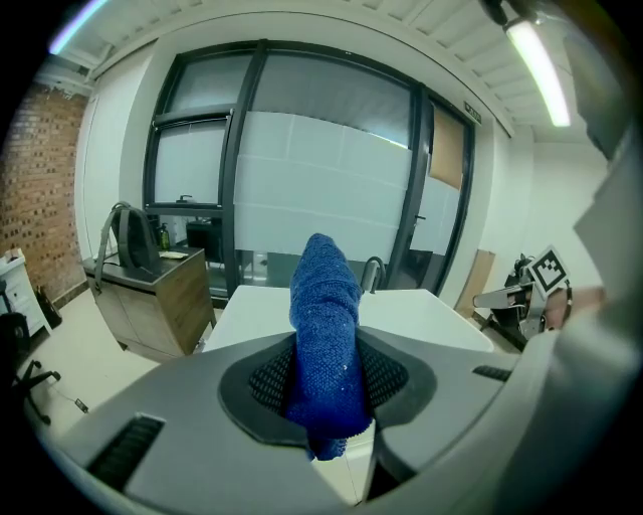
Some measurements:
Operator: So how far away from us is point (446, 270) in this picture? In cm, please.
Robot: 162.0 cm
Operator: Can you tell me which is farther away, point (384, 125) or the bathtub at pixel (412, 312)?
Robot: Point (384, 125)
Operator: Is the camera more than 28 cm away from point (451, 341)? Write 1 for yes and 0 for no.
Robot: 1
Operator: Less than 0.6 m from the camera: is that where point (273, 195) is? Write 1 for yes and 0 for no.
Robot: 0
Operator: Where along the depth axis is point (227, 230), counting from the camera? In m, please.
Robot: 1.110 m
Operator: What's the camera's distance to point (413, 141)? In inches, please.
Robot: 45.2 in
